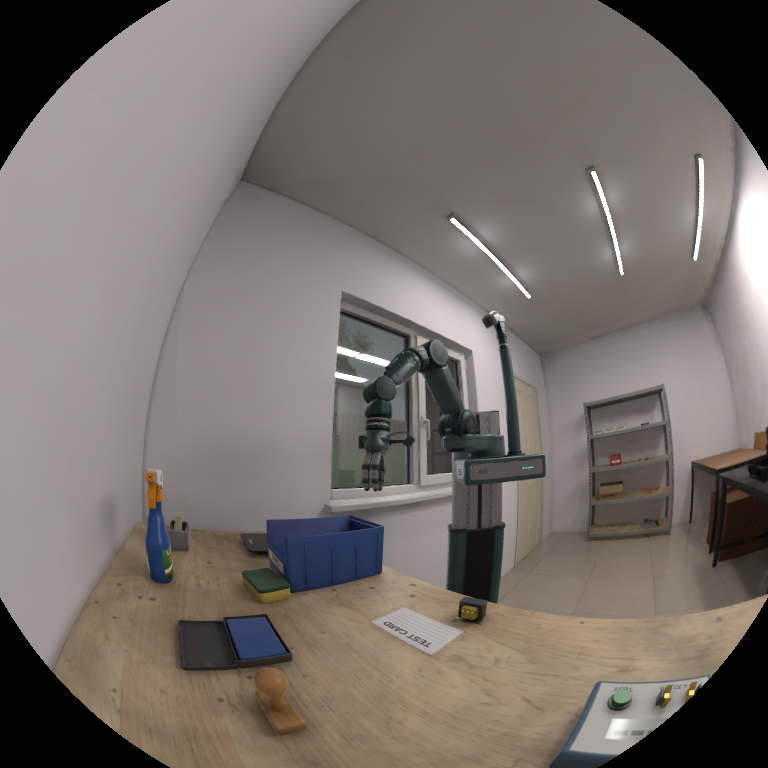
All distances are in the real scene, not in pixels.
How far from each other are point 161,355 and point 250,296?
0.465 meters

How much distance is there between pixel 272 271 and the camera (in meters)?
1.112

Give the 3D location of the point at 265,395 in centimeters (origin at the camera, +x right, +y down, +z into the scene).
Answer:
(-47.6, 4.6, 99.1)

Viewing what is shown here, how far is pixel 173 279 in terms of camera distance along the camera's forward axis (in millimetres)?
649

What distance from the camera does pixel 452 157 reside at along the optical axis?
0.995m

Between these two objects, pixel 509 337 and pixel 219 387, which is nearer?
pixel 219 387

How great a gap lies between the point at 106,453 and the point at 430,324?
5.989ft

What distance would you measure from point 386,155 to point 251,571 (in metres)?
1.696

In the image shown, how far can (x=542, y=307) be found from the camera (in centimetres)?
231.2

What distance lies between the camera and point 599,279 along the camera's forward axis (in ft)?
5.665

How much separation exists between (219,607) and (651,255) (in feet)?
10.211

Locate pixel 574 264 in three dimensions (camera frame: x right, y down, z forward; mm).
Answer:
(1574, -987, 1635)

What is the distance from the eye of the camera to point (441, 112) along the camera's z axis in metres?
0.742

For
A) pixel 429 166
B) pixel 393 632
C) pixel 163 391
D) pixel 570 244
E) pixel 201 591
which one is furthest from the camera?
pixel 570 244

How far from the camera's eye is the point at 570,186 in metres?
0.986

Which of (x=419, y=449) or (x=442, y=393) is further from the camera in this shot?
(x=419, y=449)

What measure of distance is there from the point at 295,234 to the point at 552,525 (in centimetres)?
427.3

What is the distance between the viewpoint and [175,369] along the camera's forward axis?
769 mm

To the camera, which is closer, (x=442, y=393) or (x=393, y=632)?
(x=393, y=632)

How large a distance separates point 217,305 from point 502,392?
2.331 metres

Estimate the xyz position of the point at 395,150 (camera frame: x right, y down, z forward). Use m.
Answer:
(0.059, -1.190, 0.980)

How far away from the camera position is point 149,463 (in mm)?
637

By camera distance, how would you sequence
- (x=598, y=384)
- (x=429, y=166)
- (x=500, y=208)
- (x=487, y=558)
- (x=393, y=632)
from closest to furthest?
1. (x=393, y=632)
2. (x=487, y=558)
3. (x=429, y=166)
4. (x=500, y=208)
5. (x=598, y=384)
